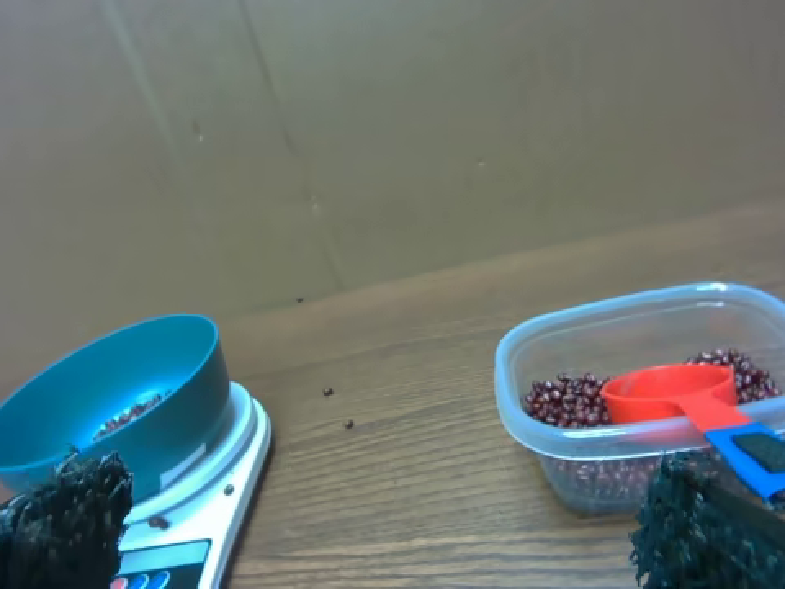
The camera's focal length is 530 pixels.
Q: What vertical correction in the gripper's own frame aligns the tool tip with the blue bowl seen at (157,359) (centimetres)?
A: Move the gripper 16.6 centimeters down.
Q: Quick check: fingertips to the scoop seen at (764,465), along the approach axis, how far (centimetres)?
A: 6.8 centimeters along the approach axis.
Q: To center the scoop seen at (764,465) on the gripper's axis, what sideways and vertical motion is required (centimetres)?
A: Move the gripper 12.7 centimeters right and 5.7 centimeters down.
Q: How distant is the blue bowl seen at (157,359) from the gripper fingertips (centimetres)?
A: About 40.5 centimeters.
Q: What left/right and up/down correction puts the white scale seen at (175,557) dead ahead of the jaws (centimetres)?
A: Shift it 13.1 centimeters left and 20.6 centimeters down.
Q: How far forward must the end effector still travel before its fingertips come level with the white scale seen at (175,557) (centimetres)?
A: Close to 15.0 centimeters.
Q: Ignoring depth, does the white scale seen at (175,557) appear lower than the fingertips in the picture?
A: Yes.
